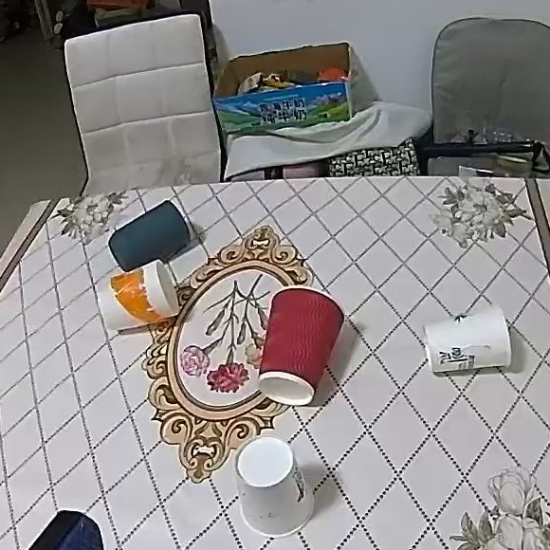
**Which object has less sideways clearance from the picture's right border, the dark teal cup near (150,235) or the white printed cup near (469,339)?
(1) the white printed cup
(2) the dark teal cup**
(1) the white printed cup

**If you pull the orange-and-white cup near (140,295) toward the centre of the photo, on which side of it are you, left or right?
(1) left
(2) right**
(2) right

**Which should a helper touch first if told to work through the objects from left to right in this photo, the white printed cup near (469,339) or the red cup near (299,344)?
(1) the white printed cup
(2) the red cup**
(2) the red cup

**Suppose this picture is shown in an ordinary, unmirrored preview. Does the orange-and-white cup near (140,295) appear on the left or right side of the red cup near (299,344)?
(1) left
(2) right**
(1) left

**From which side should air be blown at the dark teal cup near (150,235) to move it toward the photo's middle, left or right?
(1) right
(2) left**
(2) left

